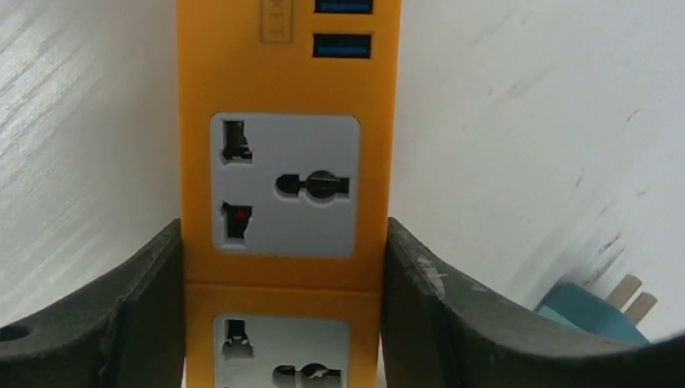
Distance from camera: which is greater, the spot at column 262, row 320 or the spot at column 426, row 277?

The spot at column 262, row 320

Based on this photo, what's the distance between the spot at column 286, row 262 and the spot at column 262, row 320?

1.6 centimetres

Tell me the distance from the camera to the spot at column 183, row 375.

13.2 centimetres

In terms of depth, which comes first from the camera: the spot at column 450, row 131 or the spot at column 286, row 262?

The spot at column 286, row 262

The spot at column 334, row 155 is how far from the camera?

11.3 centimetres

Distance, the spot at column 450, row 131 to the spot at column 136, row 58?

10.2 centimetres

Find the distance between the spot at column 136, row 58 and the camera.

13.4 centimetres

